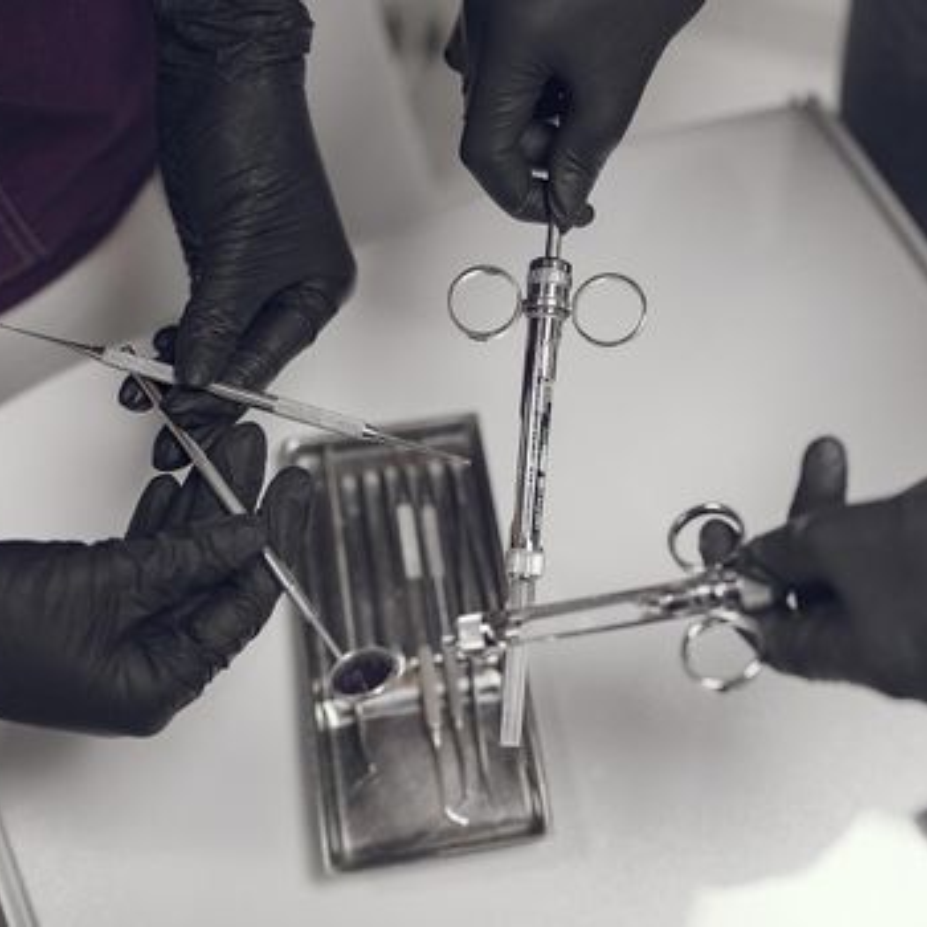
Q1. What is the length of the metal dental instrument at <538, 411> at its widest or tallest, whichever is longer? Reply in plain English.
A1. In the real world, the longest dimension of the metal dental instrument at <538, 411> is about 19.9 cm.

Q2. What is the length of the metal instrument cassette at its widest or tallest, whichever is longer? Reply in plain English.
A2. In the real world, the longest dimension of the metal instrument cassette is about 16.7 cm.

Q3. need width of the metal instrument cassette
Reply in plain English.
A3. From the image, the width of the metal instrument cassette is estimated at 7.4 cm.

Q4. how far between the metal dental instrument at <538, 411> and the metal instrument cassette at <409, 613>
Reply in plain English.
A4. A straight line from the metal dental instrument at <538, 411> to the metal instrument cassette at <409, 613> would be 11.1 cm long.

